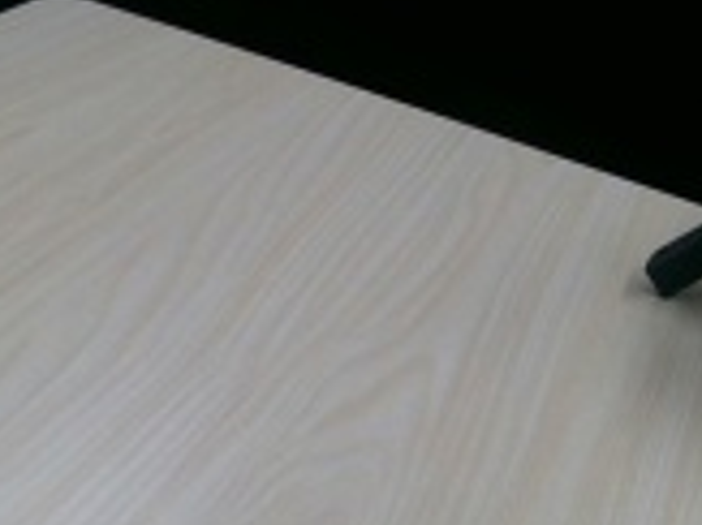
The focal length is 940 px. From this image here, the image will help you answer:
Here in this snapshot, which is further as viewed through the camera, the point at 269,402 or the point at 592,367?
the point at 592,367

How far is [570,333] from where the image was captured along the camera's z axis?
1.382ft

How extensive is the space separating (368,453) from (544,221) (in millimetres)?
204

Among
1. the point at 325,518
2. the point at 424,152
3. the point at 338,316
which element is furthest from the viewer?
the point at 424,152

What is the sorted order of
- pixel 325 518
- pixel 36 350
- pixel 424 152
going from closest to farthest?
pixel 325 518
pixel 36 350
pixel 424 152

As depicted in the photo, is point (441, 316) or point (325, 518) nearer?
point (325, 518)

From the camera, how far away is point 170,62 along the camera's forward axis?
1.904 feet

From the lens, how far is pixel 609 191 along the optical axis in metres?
0.534

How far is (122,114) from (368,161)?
0.140 metres

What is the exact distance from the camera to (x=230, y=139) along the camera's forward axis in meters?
0.515

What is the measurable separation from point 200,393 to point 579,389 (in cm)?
15.6

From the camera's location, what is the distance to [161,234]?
43.2cm

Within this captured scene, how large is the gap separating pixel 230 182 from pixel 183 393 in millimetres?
156

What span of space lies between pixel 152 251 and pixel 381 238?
111 millimetres

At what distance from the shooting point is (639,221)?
1.682 ft

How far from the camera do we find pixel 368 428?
35.2cm

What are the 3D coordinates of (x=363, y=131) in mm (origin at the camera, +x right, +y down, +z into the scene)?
(6, -75, 545)

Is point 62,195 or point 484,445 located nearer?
point 484,445

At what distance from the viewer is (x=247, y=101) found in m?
0.553

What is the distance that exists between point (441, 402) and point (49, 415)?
0.491 ft

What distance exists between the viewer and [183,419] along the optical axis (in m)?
0.338

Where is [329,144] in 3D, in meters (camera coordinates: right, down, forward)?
(-0.013, -0.066, 0.526)

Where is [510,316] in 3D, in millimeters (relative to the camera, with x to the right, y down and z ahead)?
(70, 24, 425)
